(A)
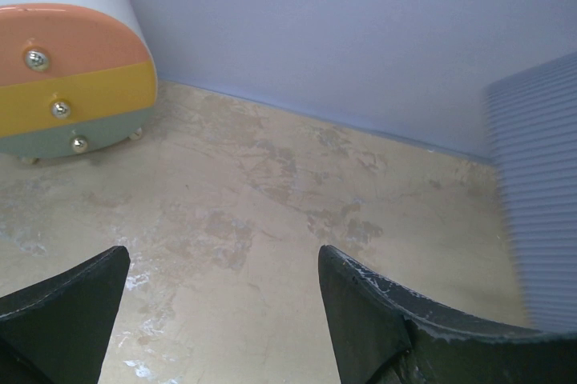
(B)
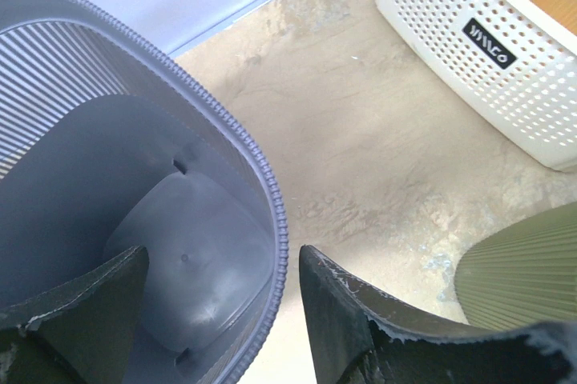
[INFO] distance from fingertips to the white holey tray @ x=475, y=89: 39.4 cm
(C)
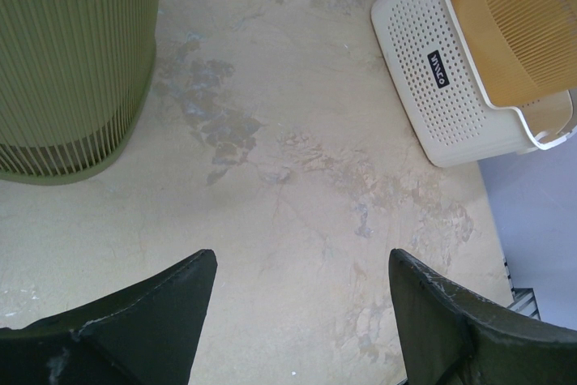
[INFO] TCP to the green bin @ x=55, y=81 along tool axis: 10.1 cm
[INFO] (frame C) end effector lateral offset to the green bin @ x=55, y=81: left: 14.6 cm
